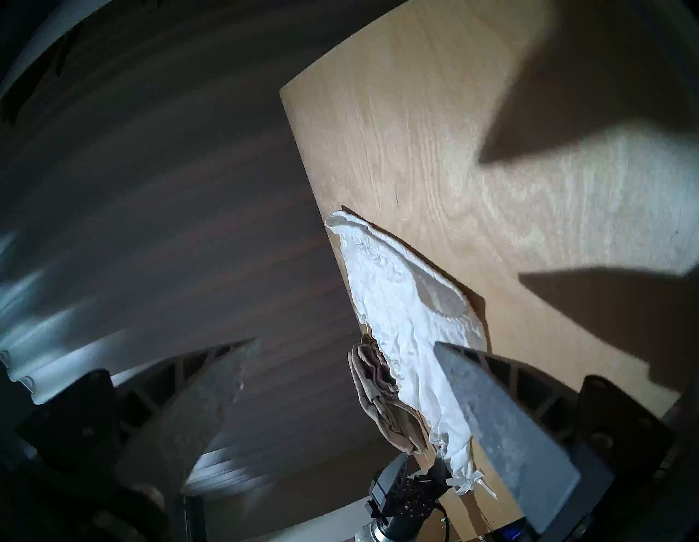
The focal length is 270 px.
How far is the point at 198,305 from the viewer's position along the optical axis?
3.881ft

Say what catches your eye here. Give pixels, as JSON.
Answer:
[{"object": "white shorts", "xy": [397, 303]}]

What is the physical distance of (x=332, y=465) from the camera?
239.3 centimetres

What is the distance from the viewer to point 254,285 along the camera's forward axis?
1230 mm

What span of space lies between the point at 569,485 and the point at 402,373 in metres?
0.40

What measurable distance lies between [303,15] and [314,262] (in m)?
0.98

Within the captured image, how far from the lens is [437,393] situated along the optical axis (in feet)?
0.95

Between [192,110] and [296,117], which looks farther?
[192,110]

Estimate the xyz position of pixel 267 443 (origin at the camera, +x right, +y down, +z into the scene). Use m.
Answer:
(-0.616, 1.364, 1.953)

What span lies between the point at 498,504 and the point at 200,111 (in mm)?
1197

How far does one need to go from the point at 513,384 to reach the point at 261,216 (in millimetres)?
1111

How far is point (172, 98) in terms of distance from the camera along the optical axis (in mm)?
768

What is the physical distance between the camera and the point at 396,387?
49.3 cm

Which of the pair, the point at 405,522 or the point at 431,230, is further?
the point at 405,522

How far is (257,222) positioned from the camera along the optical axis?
1.09 m

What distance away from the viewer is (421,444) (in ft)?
1.67

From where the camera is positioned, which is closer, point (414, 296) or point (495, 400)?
point (495, 400)

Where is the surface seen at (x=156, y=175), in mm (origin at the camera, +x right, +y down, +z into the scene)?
(-678, -338, 868)
